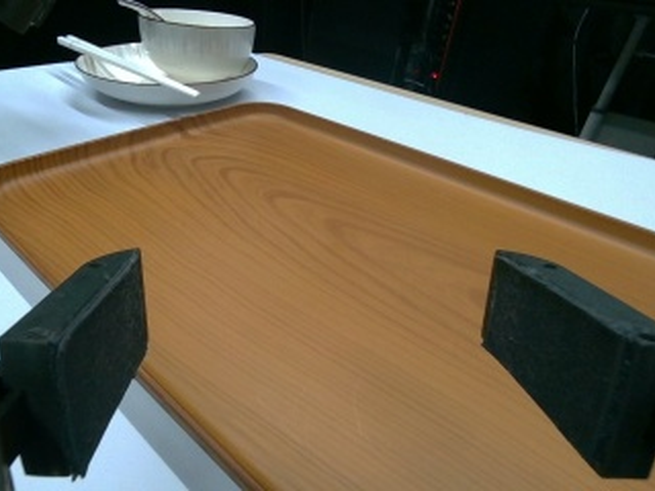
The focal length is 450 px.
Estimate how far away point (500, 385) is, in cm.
17.2
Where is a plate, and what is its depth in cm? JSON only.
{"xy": [136, 91], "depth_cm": 38.7}
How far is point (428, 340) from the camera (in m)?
0.190
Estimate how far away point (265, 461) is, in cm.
14.2
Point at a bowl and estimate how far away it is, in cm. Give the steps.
Pixel: (197, 43)
Edge pixels: (144, 45), (252, 45)
Size in the image = 252 - 144 = 108 px
Real size: about 10.3 cm
Depth = focal length * real size / size in the image = 450 * 10.3 / 108 = 42.9 cm
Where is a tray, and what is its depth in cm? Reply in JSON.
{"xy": [318, 236], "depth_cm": 25.0}
